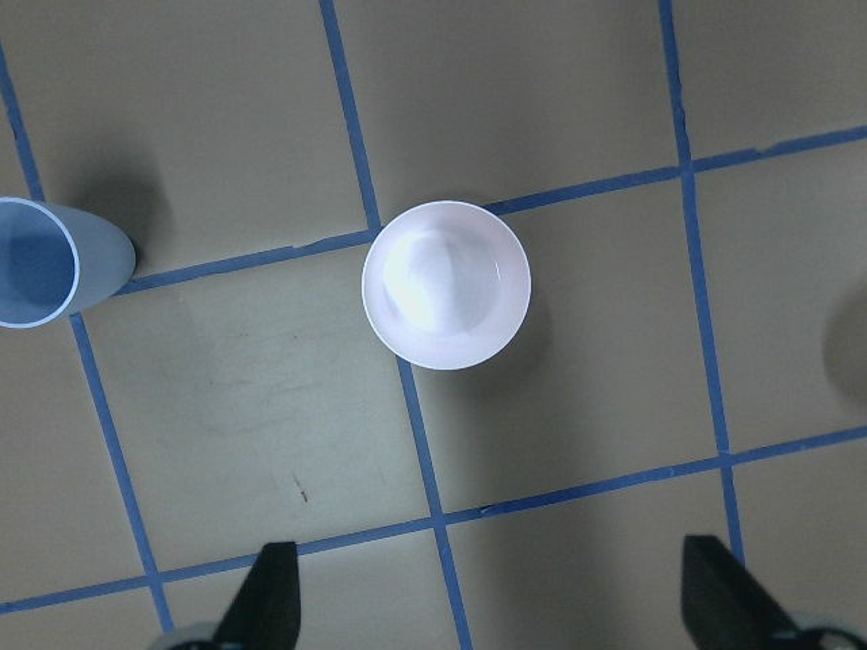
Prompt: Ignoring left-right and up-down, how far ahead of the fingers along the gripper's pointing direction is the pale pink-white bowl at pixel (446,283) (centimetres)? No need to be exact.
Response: Moving straight along its axis, the tool tip reaches the level of the pale pink-white bowl at pixel (446,283) after 33 centimetres.

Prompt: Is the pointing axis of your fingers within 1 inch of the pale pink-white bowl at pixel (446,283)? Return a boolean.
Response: False

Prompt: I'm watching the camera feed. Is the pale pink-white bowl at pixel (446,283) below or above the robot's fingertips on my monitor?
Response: The pale pink-white bowl at pixel (446,283) appears above the robot's fingertips in the camera image.

